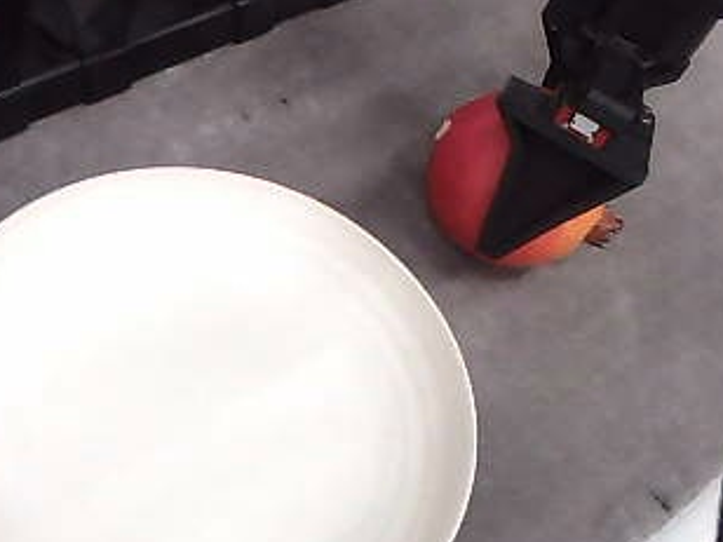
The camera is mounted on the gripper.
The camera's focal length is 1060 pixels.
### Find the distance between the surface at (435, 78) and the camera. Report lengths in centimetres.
56.6 cm

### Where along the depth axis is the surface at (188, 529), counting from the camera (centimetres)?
37.6 cm

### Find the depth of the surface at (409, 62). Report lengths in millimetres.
567 mm

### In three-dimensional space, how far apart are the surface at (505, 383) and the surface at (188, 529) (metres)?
0.155 m

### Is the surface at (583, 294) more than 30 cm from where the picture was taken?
yep

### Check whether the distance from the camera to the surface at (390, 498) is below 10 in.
nope

